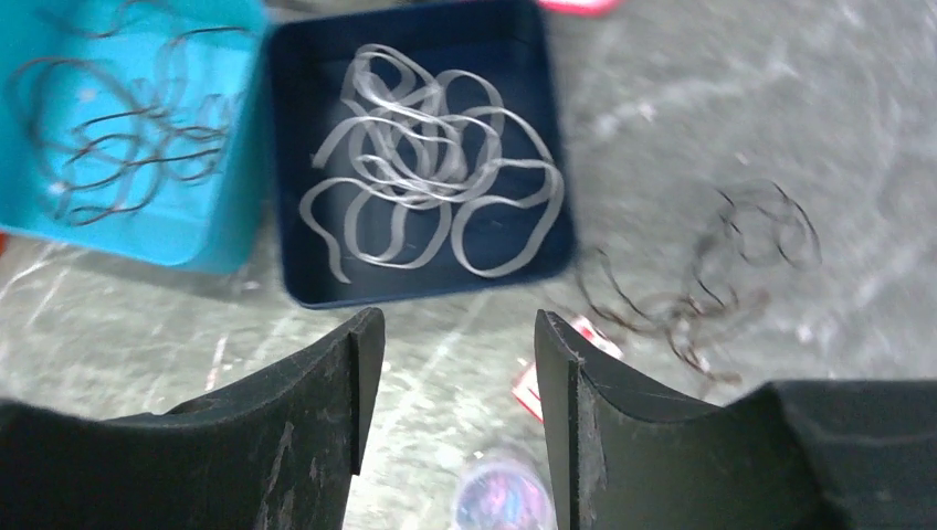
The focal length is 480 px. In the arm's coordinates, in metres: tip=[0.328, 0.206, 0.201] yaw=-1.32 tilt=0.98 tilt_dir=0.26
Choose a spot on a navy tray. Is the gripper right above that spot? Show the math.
Navy tray: at (480, 35)
Going straight down, the gripper lands at: (475, 319)
Offset right in the picture ≈ 0.003 m
Offset up in the picture ≈ 0.197 m
Picture right, in the arm's axes = (cos(yaw), sin(yaw)) = (cos(-1.32), sin(-1.32)) = (0.248, -0.969)
Picture up, in the arm's axes = (-sin(yaw), cos(yaw)) = (0.969, 0.248)
Move = offset right · picture right + offset up · picture up = 0.003 · (0.248, -0.969) + 0.197 · (0.969, 0.248) = (0.192, 0.046) m
New position = tip + move = (0.328, 0.206) + (0.192, 0.046) = (0.520, 0.252) m
Length of the move = √(0.192² + 0.046²) = 0.197 m
Lined up (within 0.02 m)? 0.197 ≥ 0.02, so no
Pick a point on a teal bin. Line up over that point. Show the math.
Teal bin: at (135, 182)
Going straight down, the gripper lands at: (475, 319)
Offset right in the picture ≈ -0.251 m
Offset up in the picture ≈ 0.099 m
Picture right, in the arm's axes = (cos(yaw), sin(yaw)) = (cos(-1.32), sin(-1.32)) = (0.248, -0.969)
Picture up, in the arm's axes = (-sin(yaw), cos(yaw)) = (0.969, 0.248)
Move = offset right · picture right + offset up · picture up = -0.251 · (0.248, -0.969) + 0.099 · (0.969, 0.248) = (0.034, 0.268) m
New position = tip + move = (0.328, 0.206) + (0.034, 0.268) = (0.362, 0.474) m
Length of the move = √(0.034² + 0.268²) = 0.270 m
Lined up before the move (within 0.02 m)? 0.270 ≥ 0.02, so no
